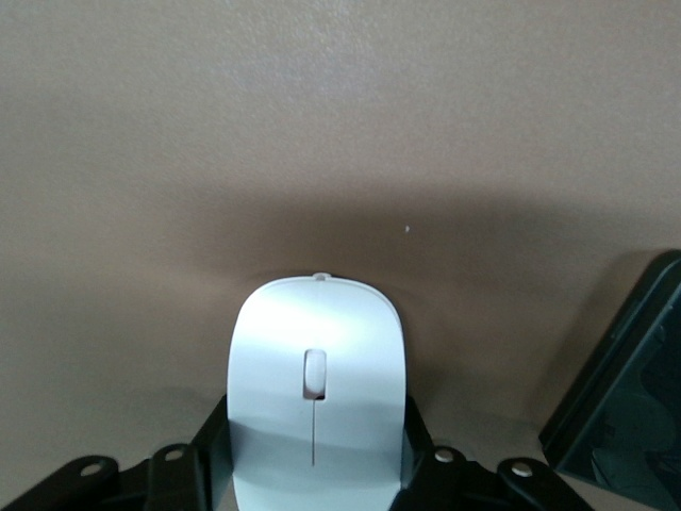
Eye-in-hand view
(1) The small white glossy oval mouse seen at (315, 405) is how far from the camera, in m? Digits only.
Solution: 0.134
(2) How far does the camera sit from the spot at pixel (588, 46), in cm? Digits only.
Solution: 11.5
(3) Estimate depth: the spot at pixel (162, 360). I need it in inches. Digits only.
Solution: 6.1
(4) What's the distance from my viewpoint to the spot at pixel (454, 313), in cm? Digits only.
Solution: 14.3
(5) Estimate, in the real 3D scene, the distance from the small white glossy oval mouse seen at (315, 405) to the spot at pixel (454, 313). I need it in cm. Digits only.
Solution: 5.6
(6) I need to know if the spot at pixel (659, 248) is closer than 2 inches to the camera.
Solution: No
